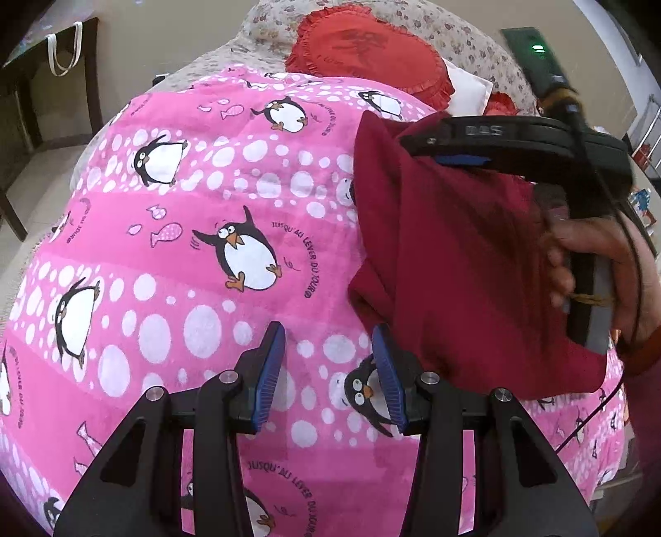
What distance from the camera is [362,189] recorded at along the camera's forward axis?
0.17m

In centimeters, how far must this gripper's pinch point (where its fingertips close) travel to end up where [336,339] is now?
1.0

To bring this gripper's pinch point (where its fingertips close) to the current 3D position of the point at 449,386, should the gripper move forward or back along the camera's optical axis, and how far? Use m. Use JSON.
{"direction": "back", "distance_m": 0.060}

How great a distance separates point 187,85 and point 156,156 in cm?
33.0

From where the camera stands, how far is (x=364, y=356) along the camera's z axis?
141mm

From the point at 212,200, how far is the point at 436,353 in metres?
0.17

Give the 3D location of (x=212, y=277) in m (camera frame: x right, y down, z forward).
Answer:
(-0.059, 0.003, 0.122)

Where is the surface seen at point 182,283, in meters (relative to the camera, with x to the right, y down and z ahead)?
(-0.073, 0.007, 0.113)

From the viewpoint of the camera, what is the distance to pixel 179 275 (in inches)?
4.50

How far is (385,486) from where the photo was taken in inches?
4.15

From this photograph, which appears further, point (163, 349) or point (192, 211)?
point (192, 211)

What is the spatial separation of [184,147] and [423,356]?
0.23 metres

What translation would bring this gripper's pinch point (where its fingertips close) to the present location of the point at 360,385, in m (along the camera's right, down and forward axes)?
(0.019, 0.030, 0.002)

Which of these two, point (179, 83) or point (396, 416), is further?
point (179, 83)

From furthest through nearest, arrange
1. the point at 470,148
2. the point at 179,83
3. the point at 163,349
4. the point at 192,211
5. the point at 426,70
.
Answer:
the point at 426,70 > the point at 179,83 > the point at 192,211 > the point at 470,148 > the point at 163,349

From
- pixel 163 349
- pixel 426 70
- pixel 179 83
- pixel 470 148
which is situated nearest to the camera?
pixel 163 349

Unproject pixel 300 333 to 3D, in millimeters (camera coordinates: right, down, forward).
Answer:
(-14, 33, 131)

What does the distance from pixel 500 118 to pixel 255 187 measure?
0.16 metres

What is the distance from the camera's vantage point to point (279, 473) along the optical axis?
9.4 centimetres

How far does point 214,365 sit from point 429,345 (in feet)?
0.37

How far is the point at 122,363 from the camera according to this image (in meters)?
0.08

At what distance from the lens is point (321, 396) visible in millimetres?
121

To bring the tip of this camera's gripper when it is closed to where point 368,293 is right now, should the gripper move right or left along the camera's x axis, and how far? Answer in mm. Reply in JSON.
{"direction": "right", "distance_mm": 24}

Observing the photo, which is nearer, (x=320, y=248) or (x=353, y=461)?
(x=353, y=461)

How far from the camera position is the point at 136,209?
5.33 inches

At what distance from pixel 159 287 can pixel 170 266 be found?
13mm

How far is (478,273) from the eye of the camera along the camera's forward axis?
146mm
